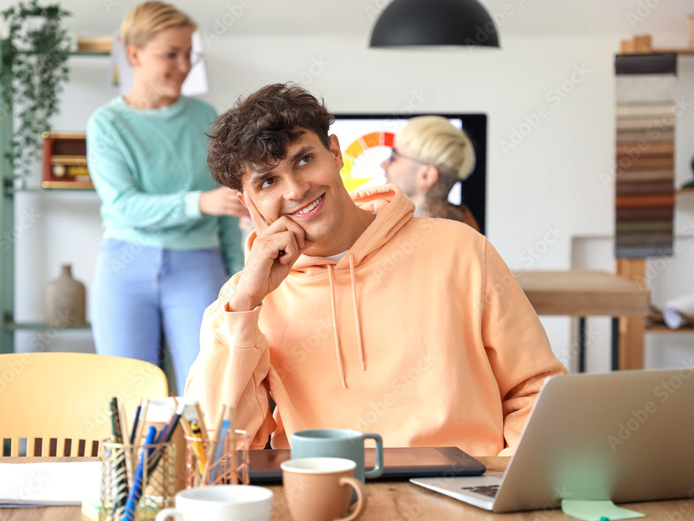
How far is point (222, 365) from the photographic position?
1258mm

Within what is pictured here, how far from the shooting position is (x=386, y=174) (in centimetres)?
271

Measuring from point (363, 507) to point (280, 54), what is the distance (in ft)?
11.6

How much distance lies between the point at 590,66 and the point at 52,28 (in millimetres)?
2540

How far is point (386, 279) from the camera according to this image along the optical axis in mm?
1369

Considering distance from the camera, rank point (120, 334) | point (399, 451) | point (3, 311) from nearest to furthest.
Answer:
point (399, 451) → point (120, 334) → point (3, 311)

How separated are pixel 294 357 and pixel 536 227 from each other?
2.90 metres

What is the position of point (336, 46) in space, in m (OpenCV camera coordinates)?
(-0.05, -1.06, 3.99)

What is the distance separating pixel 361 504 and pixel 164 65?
5.91 ft

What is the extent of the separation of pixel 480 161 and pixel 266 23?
1621mm

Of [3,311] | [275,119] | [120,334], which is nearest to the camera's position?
[275,119]

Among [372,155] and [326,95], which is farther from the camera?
[326,95]

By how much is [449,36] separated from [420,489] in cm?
194

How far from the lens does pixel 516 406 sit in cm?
134

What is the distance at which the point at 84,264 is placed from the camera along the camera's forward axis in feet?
13.0

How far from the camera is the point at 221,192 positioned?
208cm

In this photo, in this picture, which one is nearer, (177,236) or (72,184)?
(177,236)

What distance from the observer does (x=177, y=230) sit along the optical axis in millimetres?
2265

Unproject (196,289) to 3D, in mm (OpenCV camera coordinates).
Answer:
(-424, 81, 2261)

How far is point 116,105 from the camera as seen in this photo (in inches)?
90.8

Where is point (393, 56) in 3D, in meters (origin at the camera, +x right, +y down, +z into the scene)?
(0.23, -1.01, 3.97)

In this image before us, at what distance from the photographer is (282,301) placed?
1393 millimetres

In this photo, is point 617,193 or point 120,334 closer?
point 120,334
